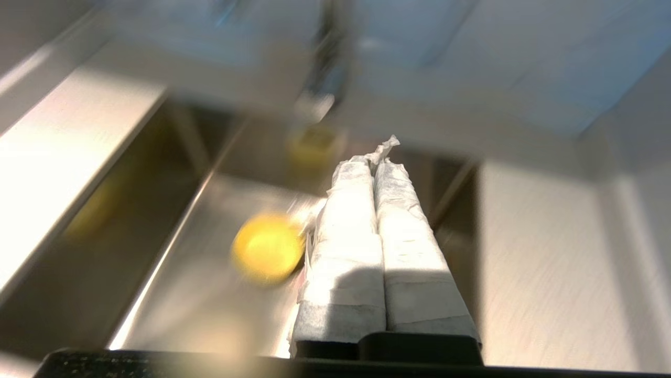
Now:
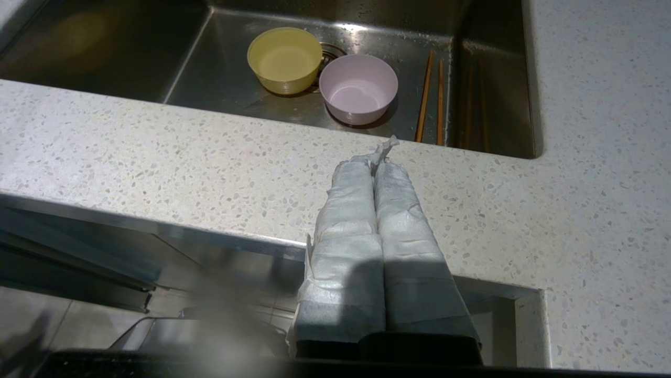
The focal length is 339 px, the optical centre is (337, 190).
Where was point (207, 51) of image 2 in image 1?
[194, 226]
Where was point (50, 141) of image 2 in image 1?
out of view
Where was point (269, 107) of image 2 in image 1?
[246, 298]
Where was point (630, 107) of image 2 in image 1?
out of view
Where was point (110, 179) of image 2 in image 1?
out of view
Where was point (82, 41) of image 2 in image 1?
[72, 263]
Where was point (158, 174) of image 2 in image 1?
out of view
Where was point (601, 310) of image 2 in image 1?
out of view
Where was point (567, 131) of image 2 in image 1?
out of view
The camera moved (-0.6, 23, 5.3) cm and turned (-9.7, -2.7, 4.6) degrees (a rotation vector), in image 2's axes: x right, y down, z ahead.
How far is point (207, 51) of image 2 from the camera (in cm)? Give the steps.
Match in image 1: (194, 226)
Lens distortion: small
Without the rotation = (194, 226) rotated by (9.7, 2.7, -4.6) degrees = (214, 179)
Shift in y = 179 − 51 = 128 px
Pixels from centre = 179 − 190 = -11 px
Depth = (focal length × move down − pixels from centre × move ahead) / shift = (339 × 23 − (-11) × 5.3) / 128 = (7797 − (-58.3)) / 128 = 7855.3 / 128 = 61.4 cm
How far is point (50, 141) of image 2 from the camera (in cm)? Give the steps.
Match in image 1: out of view, so can't triangulate
Depth ≈ 26.7 cm
